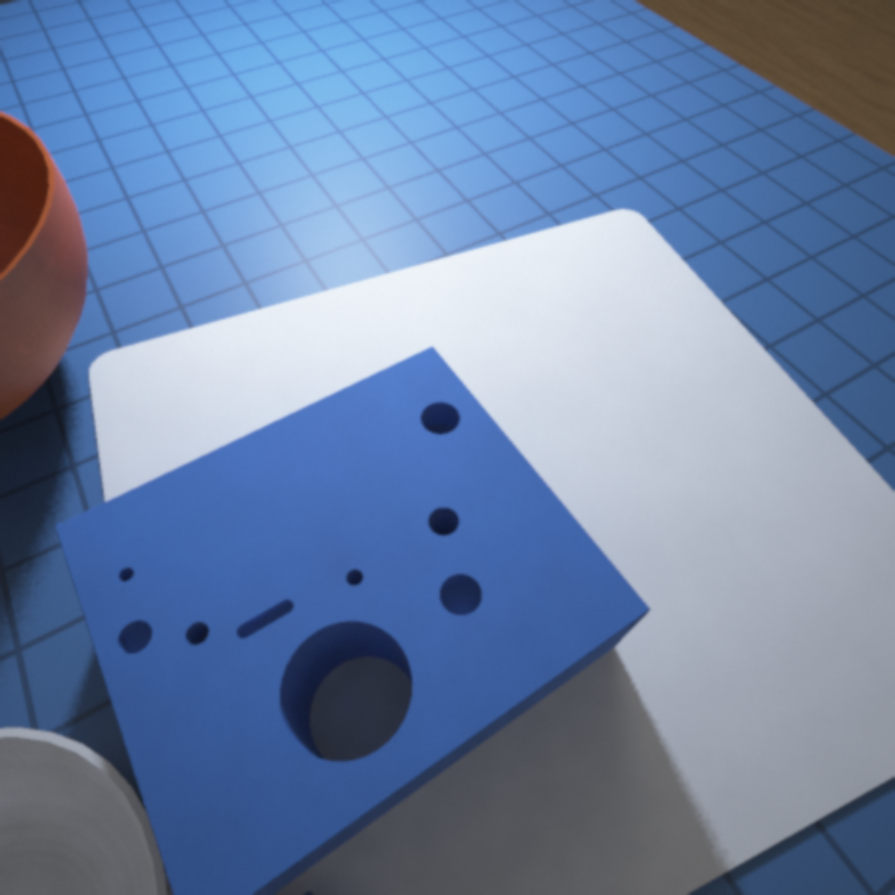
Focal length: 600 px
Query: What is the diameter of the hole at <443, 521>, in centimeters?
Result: 1.3 centimeters
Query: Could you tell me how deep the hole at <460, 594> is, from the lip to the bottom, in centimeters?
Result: 1.0 centimeters
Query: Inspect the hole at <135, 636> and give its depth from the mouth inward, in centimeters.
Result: 0.7 centimeters
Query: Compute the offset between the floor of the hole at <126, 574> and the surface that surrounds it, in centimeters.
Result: 0.7 centimeters
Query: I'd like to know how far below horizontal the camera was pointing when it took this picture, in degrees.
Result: 58°
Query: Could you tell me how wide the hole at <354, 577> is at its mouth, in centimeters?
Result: 0.7 centimeters
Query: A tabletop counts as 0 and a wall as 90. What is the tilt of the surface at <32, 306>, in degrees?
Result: 84°
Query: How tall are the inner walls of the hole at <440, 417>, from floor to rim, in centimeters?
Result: 1.9 centimeters
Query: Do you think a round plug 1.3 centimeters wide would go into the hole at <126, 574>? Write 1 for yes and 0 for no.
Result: 0
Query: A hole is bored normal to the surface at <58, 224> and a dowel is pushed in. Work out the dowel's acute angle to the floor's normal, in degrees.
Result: 89°
